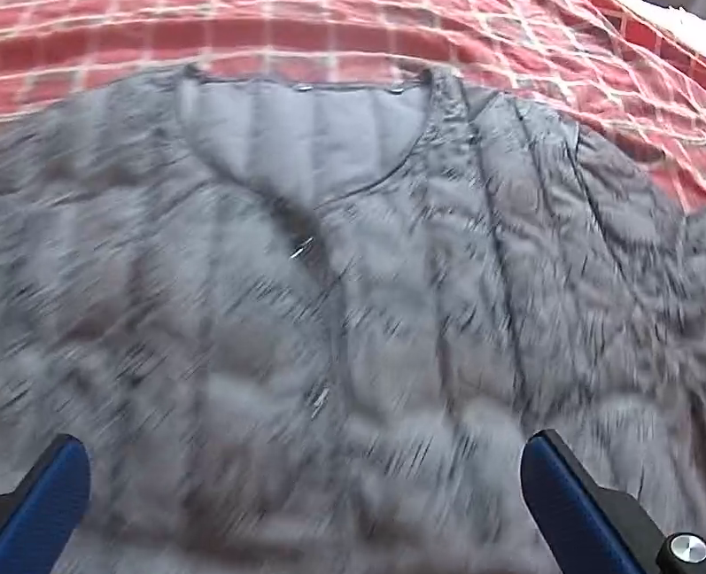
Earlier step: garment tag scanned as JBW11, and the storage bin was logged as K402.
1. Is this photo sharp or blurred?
The photo is blurred, with streaks that suggest motion.
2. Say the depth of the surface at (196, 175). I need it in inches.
11.3 inches.
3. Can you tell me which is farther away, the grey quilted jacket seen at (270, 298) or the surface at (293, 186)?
The surface at (293, 186).
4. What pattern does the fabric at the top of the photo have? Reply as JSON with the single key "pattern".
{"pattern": "checked"}
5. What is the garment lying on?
It is lying on a red cloth with pale lines.
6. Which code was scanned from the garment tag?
The garment tag was scanned as JBW11.
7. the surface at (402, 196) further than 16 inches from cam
No.
